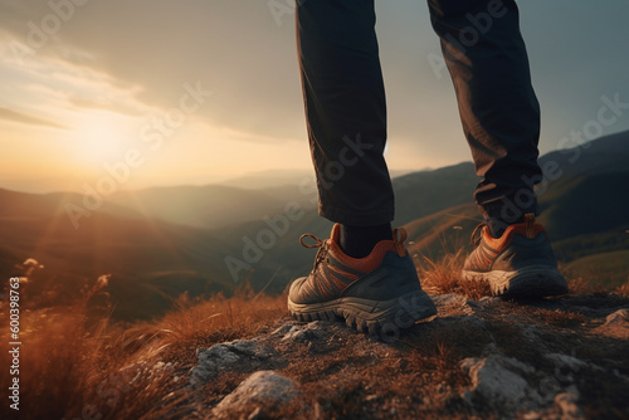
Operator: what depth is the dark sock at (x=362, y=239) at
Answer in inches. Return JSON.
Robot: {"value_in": 25.3}
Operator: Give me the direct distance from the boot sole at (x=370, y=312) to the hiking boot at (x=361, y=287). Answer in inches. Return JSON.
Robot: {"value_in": 1.7}
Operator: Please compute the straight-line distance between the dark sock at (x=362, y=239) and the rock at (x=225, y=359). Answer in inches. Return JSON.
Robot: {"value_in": 11.3}
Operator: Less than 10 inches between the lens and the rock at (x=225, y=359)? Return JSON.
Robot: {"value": false}
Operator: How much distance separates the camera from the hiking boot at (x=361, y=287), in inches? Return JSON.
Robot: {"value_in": 25.2}
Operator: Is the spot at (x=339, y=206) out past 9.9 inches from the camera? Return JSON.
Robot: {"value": true}
